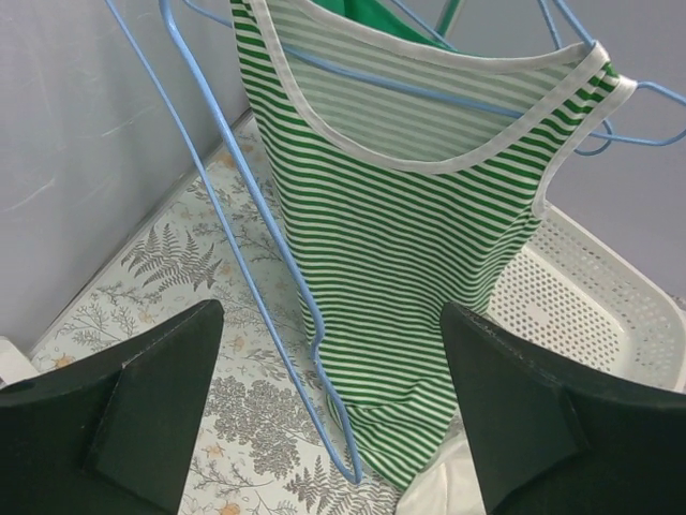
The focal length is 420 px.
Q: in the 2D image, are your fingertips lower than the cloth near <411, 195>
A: yes
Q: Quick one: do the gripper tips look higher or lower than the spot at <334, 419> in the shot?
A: higher
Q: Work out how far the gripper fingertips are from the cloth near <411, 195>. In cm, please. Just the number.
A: 25.0
